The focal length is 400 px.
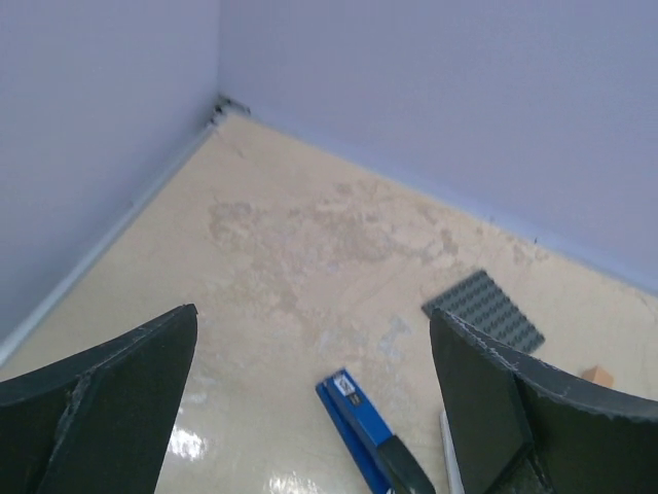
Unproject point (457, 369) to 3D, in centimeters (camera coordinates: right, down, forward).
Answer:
(3.6, 3.5, 11.7)

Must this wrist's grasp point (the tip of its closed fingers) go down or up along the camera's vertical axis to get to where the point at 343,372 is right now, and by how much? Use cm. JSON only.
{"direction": "down", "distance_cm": 10.1}

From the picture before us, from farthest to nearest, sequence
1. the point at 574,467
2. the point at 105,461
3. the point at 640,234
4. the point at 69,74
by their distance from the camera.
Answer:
1. the point at 640,234
2. the point at 69,74
3. the point at 105,461
4. the point at 574,467

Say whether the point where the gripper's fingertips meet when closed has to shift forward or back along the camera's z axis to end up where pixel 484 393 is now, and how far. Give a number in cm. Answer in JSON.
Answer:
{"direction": "back", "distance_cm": 5.1}

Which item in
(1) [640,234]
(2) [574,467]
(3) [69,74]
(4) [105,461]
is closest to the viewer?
(2) [574,467]

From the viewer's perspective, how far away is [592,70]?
486mm

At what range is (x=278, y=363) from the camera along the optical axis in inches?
17.04

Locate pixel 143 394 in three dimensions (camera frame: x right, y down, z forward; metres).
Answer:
(-0.050, 0.038, 0.104)

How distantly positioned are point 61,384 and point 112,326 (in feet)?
1.252

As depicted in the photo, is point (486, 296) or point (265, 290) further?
point (486, 296)

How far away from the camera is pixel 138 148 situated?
51.2 cm

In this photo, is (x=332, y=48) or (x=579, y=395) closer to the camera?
(x=579, y=395)

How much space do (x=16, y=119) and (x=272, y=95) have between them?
0.392m

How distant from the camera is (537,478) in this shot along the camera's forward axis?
7.3 cm

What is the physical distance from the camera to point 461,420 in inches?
4.47

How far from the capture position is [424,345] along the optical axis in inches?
19.43

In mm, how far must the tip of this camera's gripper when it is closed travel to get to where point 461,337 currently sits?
55

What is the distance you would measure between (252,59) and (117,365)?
0.621 meters

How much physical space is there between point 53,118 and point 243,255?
0.235 metres

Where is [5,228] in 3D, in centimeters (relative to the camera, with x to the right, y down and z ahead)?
(-29.7, -1.9, 35.7)

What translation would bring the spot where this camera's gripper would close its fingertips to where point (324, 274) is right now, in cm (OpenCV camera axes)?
(-0.6, 0.6, 36.7)

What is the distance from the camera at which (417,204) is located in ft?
2.089

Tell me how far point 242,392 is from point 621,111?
1.881 feet

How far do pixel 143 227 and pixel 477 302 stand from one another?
0.440 meters

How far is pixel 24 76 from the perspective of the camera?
314 millimetres

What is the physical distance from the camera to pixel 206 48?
0.577 metres
